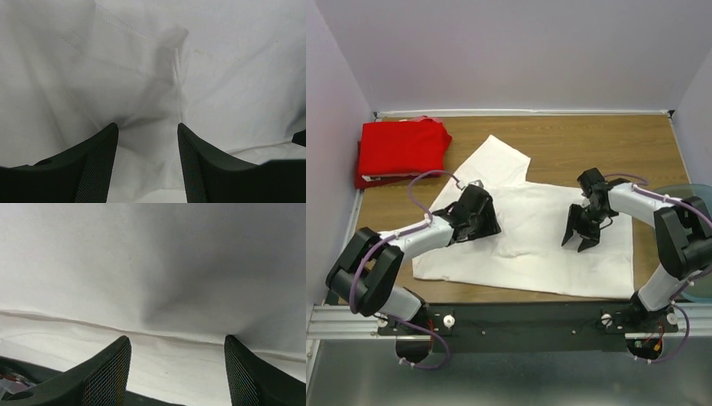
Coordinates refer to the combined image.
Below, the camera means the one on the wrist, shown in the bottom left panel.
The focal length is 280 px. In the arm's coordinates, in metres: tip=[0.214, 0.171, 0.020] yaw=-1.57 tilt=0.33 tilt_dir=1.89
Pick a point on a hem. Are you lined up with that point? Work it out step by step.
Hem: pixel (171, 335)
Spot straight below the gripper: (180, 329)
Offset right in the picture ~ -0.006 m
Offset up in the picture ~ -0.010 m
Picture right, in the arm's axes = (cos(yaw), sin(yaw)) = (cos(-1.57), sin(-1.57)) = (0.001, -1.000)
Picture up, in the arm's axes = (-sin(yaw), cos(yaw)) = (1.000, 0.001)
Move = offset right * picture right + offset up * picture up = -0.006 * (0.001, -1.000) + (-0.010) * (1.000, 0.001) = (-0.010, 0.006) m
Target = tip + move = (0.214, 0.171) + (-0.010, 0.006) = (0.204, 0.177) m
Length of the move = sqrt((-0.010)**2 + 0.006**2) = 0.012 m
Lined up (within 0.02 m)? 0.012 < 0.02, so yes
